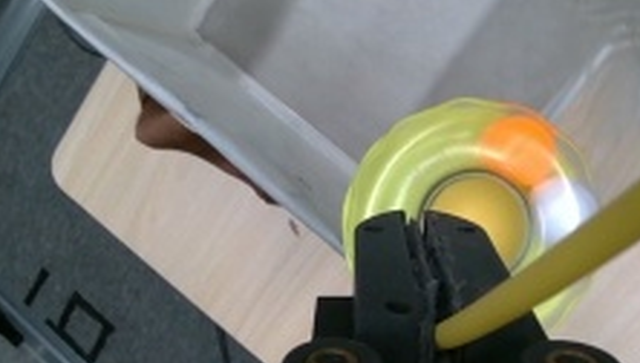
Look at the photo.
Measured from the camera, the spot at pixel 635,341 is 44 cm away.
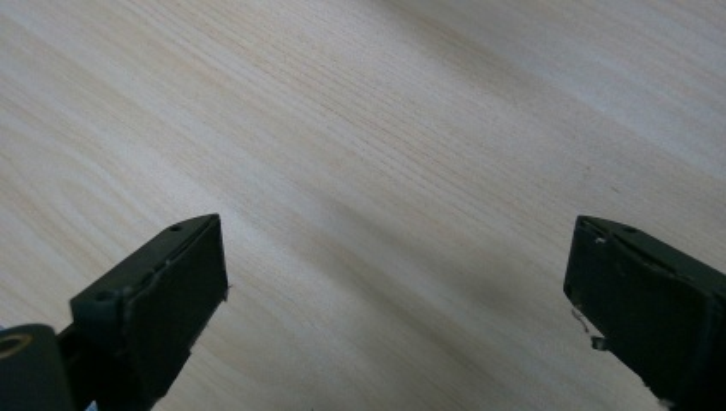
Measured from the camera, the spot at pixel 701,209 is 11 cm away.
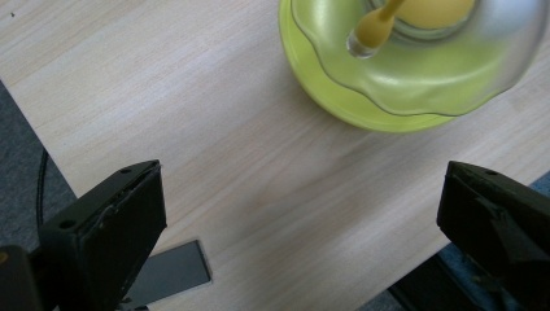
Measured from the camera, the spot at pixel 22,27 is 14 cm away.
